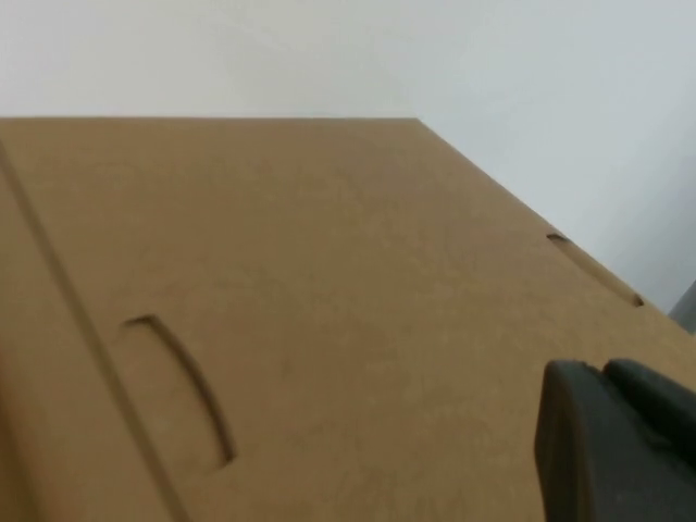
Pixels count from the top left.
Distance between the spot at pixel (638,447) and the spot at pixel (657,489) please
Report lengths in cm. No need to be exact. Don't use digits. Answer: One centimetre
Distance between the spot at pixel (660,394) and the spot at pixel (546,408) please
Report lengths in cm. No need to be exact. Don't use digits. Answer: Two centimetres
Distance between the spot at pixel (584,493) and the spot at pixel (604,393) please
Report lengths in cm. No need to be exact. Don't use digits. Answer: Three centimetres
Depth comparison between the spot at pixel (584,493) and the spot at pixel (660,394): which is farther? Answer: The spot at pixel (660,394)
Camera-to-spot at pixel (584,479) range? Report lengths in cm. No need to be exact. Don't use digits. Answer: Eight centimetres
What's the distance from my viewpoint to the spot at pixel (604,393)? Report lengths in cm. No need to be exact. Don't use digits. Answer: Ten centimetres
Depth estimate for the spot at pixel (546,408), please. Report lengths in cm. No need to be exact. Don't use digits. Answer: Eleven centimetres
